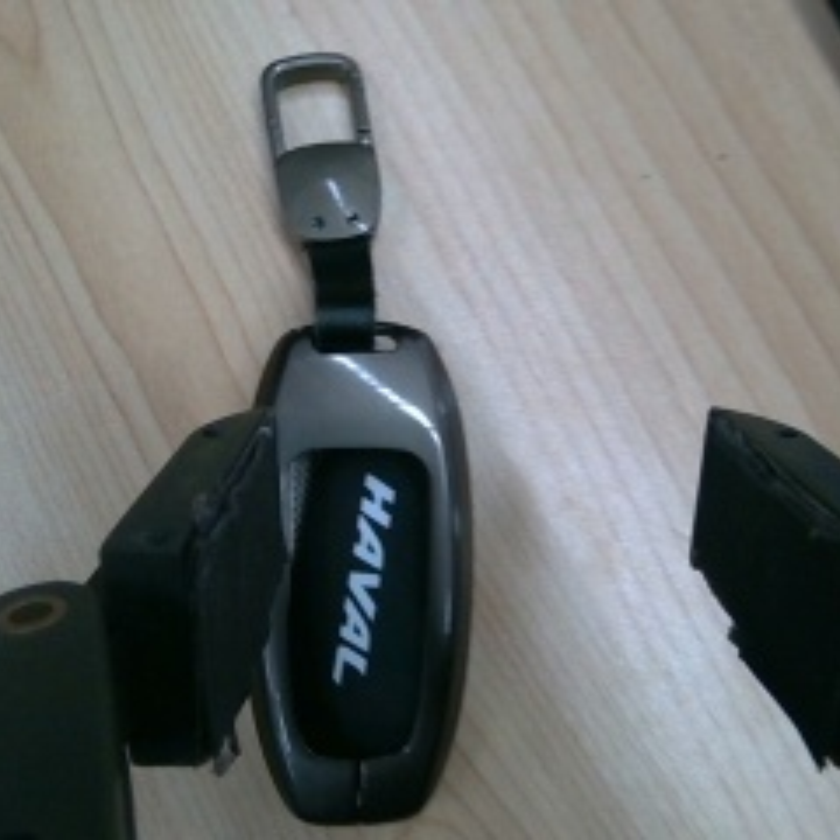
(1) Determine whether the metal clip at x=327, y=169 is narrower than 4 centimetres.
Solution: yes
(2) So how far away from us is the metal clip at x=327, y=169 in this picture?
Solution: Depth: 15.1 centimetres.
